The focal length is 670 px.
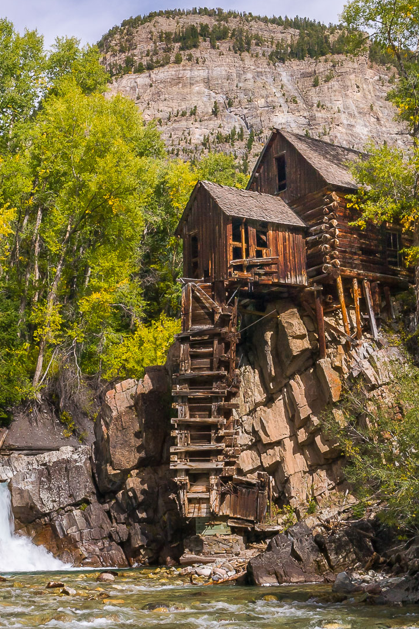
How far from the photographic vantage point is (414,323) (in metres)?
27.4

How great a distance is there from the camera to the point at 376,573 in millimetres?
16486

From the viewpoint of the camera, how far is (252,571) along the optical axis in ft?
59.7

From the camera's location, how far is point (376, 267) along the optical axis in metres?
28.8

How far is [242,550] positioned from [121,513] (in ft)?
16.9

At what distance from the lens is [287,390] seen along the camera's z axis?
26.0 meters

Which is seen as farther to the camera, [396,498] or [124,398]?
[124,398]

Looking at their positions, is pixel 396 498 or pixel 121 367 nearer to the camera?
pixel 396 498

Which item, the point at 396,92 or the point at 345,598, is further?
the point at 396,92

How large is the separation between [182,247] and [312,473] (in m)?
20.6

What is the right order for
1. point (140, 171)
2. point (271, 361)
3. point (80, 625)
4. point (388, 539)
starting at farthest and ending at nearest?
point (140, 171), point (271, 361), point (388, 539), point (80, 625)

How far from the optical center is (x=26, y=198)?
37925mm

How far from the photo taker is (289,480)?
81.2 feet

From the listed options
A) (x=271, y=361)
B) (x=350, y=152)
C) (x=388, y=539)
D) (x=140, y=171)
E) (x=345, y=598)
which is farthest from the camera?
(x=140, y=171)

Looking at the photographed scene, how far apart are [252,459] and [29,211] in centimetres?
2130

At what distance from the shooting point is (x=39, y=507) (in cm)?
2515

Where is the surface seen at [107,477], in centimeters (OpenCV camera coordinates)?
(-399, 637, 2610)

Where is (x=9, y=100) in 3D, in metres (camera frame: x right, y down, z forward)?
(-10.48, -11.23, 35.59)

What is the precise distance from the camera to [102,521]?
82.4 ft

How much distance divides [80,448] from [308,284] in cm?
1181

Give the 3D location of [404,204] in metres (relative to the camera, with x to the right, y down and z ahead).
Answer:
(8.08, -4.56, 27.63)

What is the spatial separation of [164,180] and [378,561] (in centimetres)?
3044

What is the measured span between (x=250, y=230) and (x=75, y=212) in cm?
1227
